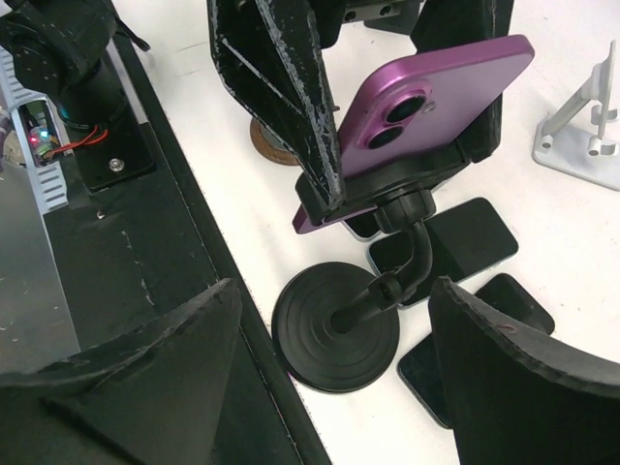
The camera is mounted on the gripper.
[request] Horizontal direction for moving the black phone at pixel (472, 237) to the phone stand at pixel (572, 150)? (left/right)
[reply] Right.
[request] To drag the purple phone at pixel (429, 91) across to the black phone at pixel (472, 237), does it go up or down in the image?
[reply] Down.
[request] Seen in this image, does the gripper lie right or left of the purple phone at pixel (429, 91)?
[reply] Left.
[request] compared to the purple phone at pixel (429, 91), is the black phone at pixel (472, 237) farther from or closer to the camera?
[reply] Farther.
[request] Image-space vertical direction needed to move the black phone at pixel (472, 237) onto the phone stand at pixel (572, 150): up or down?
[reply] Up.
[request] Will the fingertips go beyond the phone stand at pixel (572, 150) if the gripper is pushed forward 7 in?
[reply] No.
